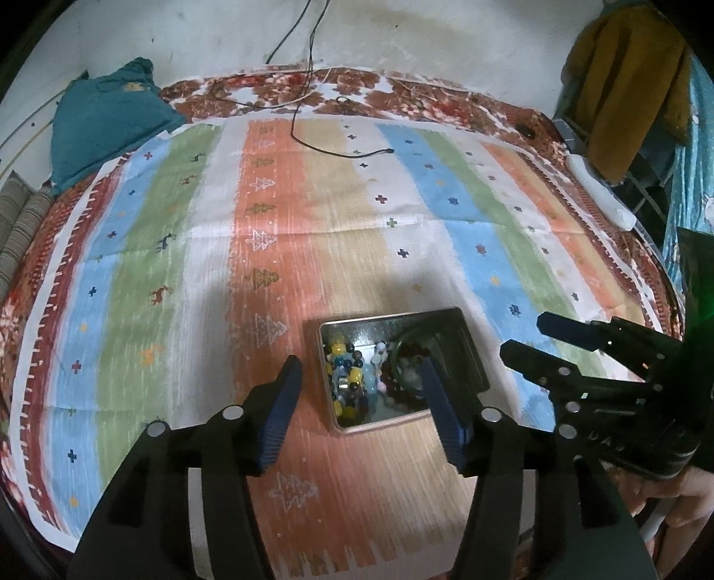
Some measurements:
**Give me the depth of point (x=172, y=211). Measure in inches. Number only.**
13.3

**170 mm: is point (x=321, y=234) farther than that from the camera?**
yes

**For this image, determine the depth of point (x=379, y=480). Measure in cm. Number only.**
20.7

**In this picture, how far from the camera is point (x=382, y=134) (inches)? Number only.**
22.5

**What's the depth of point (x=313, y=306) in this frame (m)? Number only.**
0.301

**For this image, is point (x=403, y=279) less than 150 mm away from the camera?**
no

